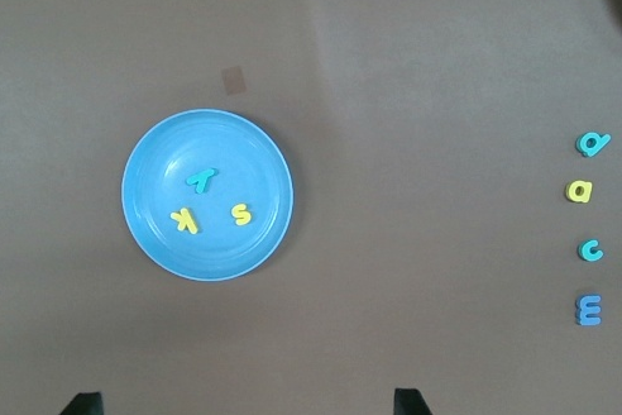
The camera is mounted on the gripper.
<question>the blue plate near [158, 158], width</question>
<answer>Something like 0.199 metres.</answer>
<question>Give me the depth of the blue plate near [158, 158].</question>
<answer>Its depth is about 0.572 metres.</answer>
